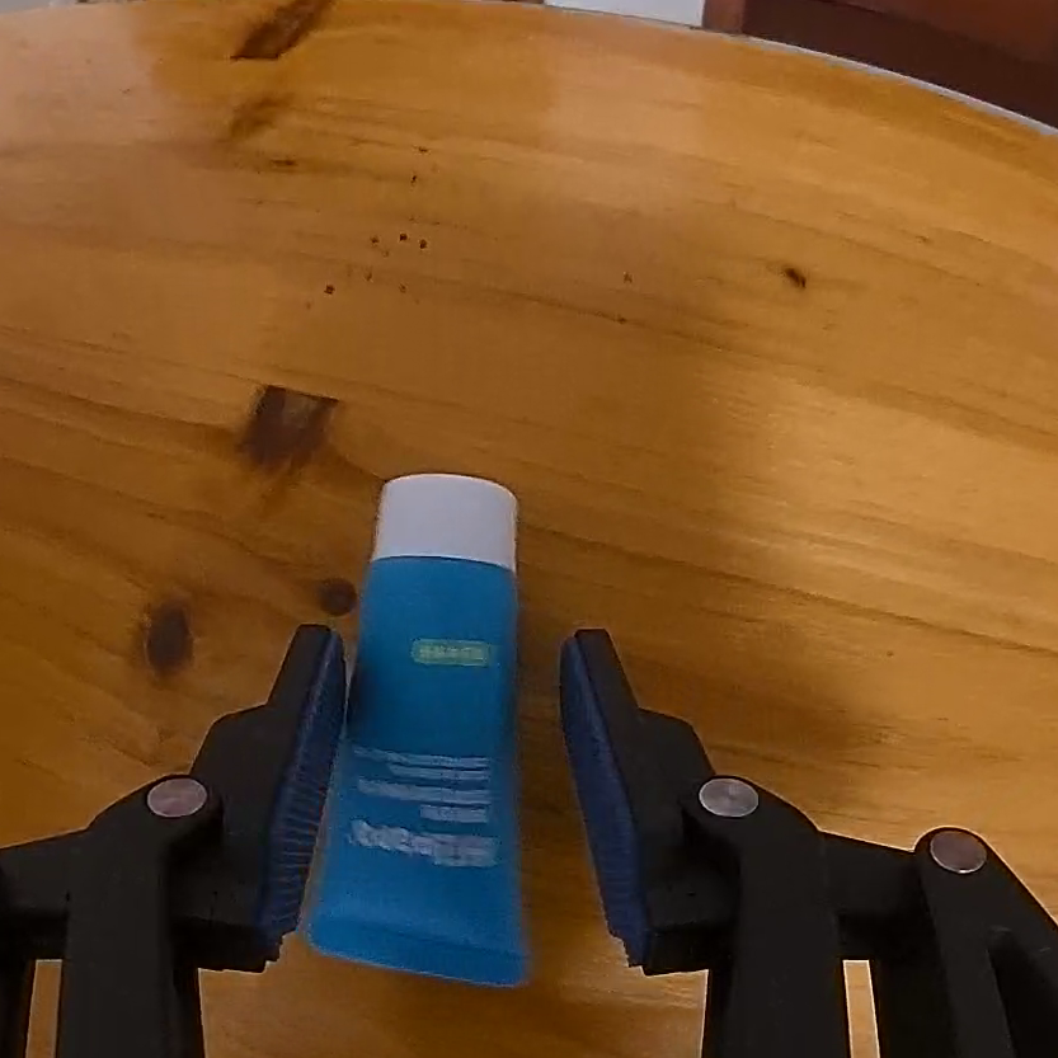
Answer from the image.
Input: Give an estimate of the overall length of the white cap. Reply in plain English.
Output: Looks like 21 mm.
Input: Which is farther from the spot the photo was taken from, the blue Hiipapa tube or the white cap? Reply in plain English.
Output: The white cap, by depth.
